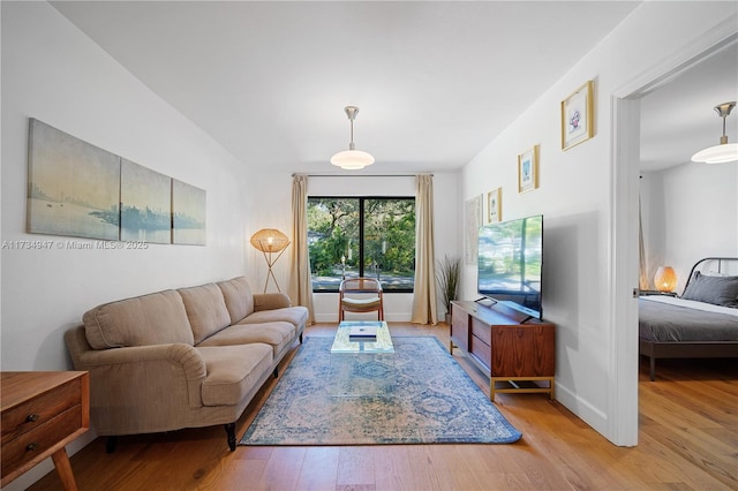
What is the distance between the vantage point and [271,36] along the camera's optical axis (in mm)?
2109

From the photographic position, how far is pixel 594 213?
2287mm

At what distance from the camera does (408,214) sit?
5.88 meters

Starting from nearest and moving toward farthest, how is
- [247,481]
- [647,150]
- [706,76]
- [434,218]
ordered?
[247,481], [706,76], [647,150], [434,218]

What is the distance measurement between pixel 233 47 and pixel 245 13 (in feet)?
1.19

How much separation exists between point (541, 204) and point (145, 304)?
3.13 m

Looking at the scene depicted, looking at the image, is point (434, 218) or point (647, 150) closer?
point (647, 150)

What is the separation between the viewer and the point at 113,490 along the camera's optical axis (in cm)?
170

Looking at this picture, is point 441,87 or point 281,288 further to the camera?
point 281,288

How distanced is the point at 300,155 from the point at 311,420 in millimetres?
3376

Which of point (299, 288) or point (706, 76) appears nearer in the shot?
point (706, 76)

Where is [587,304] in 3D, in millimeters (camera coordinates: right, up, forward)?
(1477, -401, 2361)

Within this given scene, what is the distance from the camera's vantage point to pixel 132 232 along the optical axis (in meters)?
2.54

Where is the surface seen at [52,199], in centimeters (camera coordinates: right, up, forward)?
(-171, 25, 188)

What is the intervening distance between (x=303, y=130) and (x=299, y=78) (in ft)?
3.74

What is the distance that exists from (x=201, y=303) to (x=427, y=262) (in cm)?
354

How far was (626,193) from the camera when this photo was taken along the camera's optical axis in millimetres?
2078

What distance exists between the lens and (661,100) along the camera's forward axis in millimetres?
3047

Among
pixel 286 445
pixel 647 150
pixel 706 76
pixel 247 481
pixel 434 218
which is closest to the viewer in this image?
pixel 247 481

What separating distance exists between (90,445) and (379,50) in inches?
119

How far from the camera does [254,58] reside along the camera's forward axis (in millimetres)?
2340

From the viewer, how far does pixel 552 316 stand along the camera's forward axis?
2.79 metres

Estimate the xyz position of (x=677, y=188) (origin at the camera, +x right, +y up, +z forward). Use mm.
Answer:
(4591, 850, 5199)
